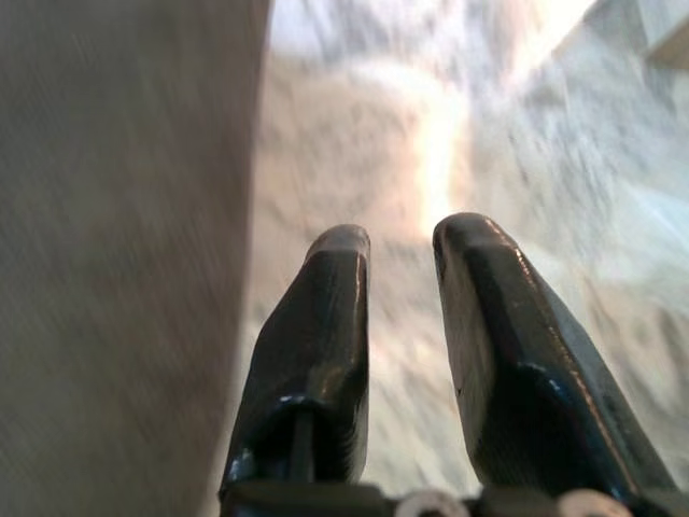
What's the camera depth reading for point (x=334, y=79)? Round it. Reply in plain English.
Close to 82 centimeters.
What's the camera depth reading for point (x=433, y=119)? Round it. Reply in plain English.
Close to 84 centimeters.
What's the camera depth reading for point (x=174, y=164)? Round it. Reply in plain English.
Close to 19 centimeters.
